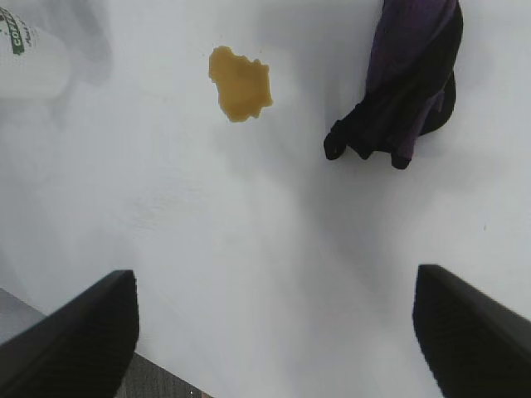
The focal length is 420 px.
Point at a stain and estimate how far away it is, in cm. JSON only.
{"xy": [241, 82], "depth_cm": 35.1}
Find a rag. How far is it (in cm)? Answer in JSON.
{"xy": [415, 75], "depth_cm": 24.3}
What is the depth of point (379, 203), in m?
0.295
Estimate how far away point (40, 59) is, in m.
0.519
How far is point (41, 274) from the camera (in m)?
0.580
